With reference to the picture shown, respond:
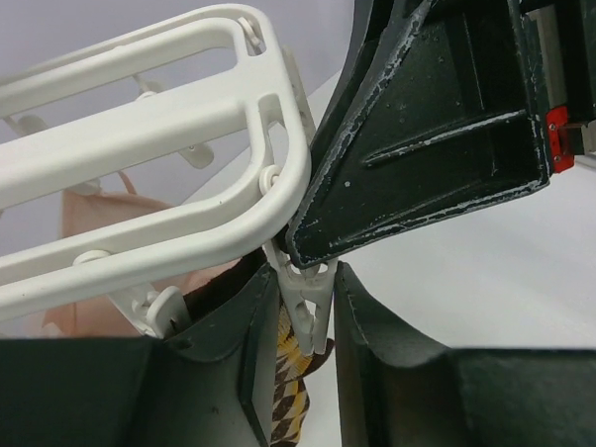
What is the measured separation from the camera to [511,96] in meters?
0.11

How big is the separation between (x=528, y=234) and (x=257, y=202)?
51.0cm

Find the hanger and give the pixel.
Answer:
(141,198)

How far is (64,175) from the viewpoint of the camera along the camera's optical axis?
0.450 feet

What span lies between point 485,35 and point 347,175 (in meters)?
0.06

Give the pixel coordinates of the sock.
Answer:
[290, 380]

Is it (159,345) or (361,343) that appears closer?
(159,345)

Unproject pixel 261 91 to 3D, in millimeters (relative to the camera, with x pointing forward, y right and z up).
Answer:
(130, -12, 44)

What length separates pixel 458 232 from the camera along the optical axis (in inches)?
21.06

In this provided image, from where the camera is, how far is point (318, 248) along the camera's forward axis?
0.12 meters

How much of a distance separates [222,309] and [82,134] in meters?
0.09

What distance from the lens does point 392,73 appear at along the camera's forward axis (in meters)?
0.11

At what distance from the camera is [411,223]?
0.397 feet

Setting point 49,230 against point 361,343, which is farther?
point 49,230

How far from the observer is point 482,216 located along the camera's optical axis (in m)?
0.54

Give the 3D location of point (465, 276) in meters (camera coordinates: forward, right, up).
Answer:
(0.496, 0.217, -0.069)

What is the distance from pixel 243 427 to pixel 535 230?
548 mm

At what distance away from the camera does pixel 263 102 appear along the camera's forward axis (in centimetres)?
12.9

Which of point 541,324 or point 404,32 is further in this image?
point 541,324
